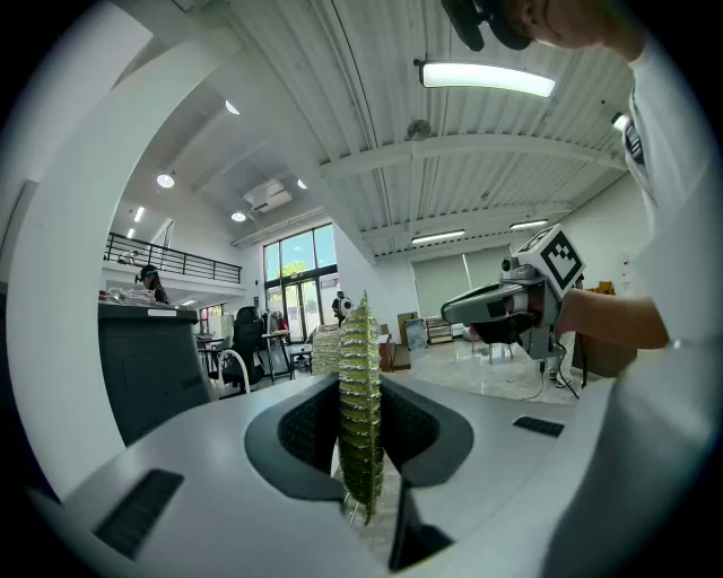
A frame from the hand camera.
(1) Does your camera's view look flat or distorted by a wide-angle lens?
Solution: Distorted, with fisheye curving and dark corners.
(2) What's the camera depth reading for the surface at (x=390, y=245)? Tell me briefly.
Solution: It's 14.3 ft away.
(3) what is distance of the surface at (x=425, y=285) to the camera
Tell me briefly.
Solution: Looks like 15.6 ft.
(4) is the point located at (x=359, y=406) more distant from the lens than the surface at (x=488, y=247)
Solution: no
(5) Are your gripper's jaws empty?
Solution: No, they're holding something.
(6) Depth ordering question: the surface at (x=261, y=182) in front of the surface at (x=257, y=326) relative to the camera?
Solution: no
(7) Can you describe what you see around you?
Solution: You're in a bright, white room with a high corrugated ceiling, large windows and a railed upper level. Your gripper holds a ridged, shiny yellow-green object, and on the right a person's arm reaches toward a grey handheld device with a black-and-white marker cube. Desks, chairs and other people are in the background.
